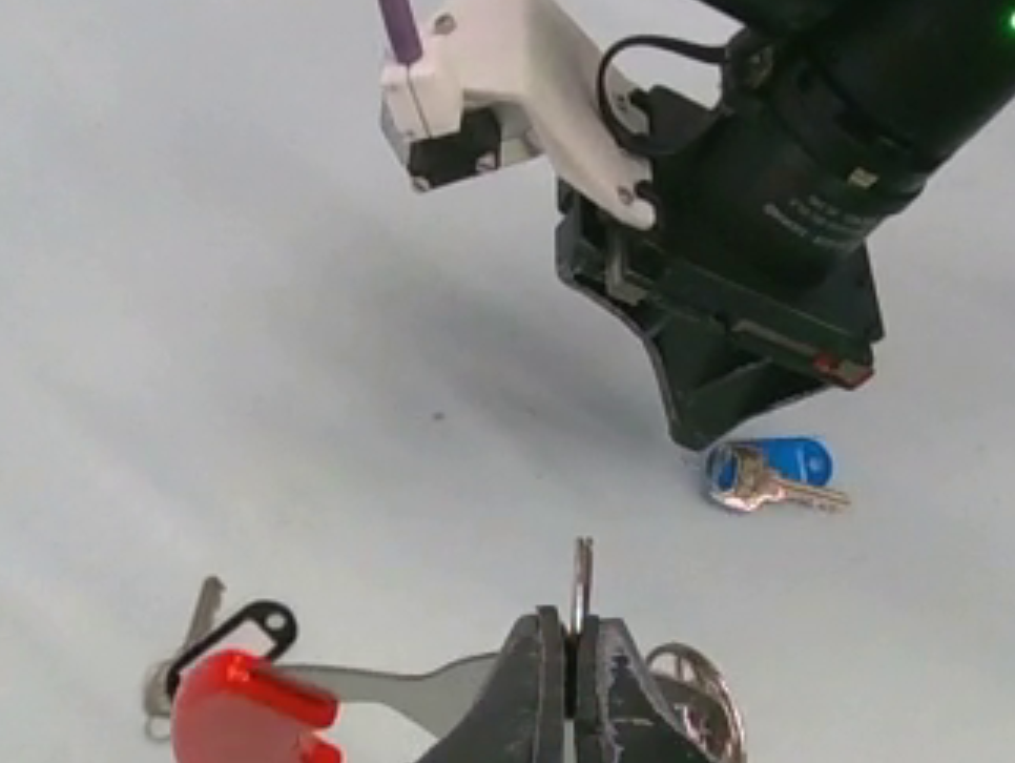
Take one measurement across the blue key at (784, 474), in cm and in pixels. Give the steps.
Actual size ≈ 4.7 cm
Edges: (704, 474), (830, 474)
Size in pixels = 830 - 704 = 126 px
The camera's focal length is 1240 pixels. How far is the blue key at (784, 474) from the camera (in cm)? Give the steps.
Depth = focal length · actual size / size in pixels = 1240 · 4.7 / 126 = 46.3 cm
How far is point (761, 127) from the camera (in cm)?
32.1
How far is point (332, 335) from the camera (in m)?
0.48
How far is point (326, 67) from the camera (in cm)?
56.2
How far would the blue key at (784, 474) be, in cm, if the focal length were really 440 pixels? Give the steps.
Depth = focal length · actual size / size in pixels = 440 · 4.7 / 126 = 16.4 cm
